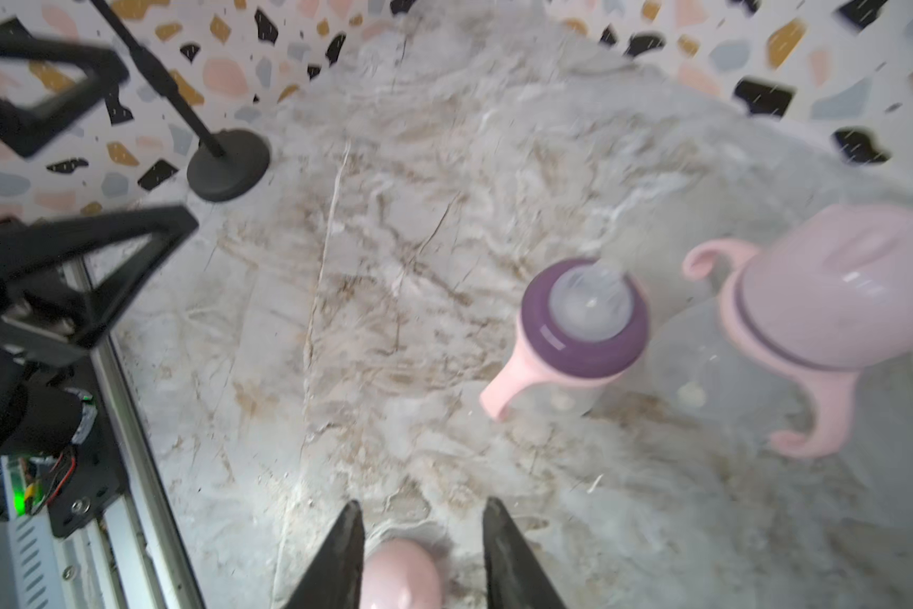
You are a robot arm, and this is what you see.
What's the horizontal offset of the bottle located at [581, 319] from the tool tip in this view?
Something like 0.079 m right.

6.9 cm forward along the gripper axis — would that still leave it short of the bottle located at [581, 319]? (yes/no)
yes

